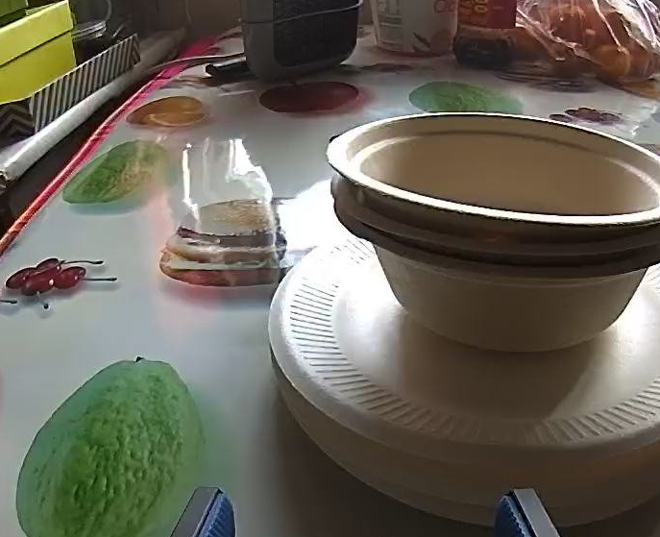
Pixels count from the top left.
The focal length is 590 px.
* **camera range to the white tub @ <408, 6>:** 55.8 cm
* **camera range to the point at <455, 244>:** 15.7 cm
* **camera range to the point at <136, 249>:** 30.5 cm
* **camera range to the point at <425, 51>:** 58.5 cm
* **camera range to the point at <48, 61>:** 55.2 cm
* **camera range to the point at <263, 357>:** 23.2 cm
